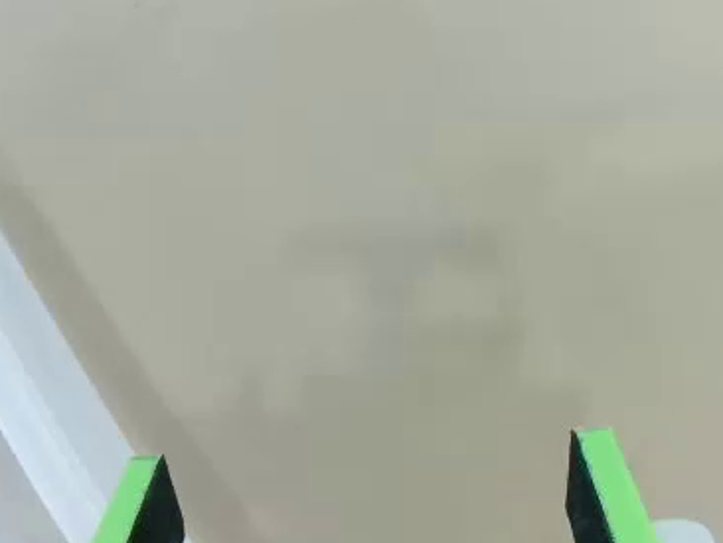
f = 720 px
Of the spot at (330, 2) and the spot at (159, 540), which sits deeper in the scene? Answer in JSON.
=> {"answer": "spot at (330, 2)"}
Quick one: depth of the spot at (232, 393), in centimeters? Roughly is fine. Answer in JSON.
=> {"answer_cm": 27}
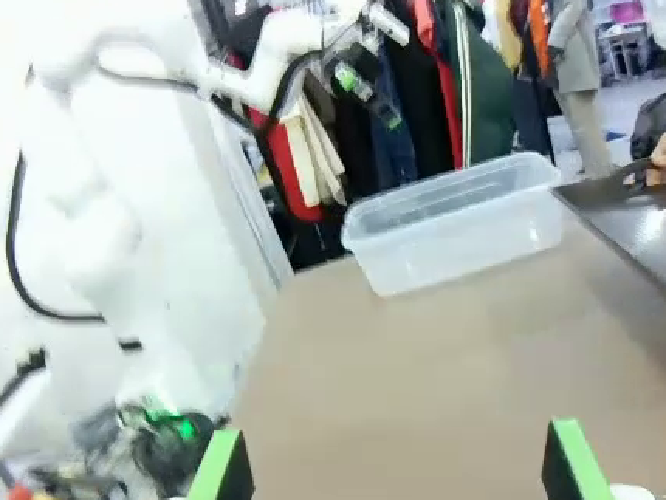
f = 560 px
Of the spot at (555, 276) and the spot at (96, 267), which sits deeper in the scene? Answer in JSON.
=> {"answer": "spot at (96, 267)"}
Quick one: depth of the spot at (581, 99), in centimeters? Roughly is fine. Answer in JSON.
=> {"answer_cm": 290}
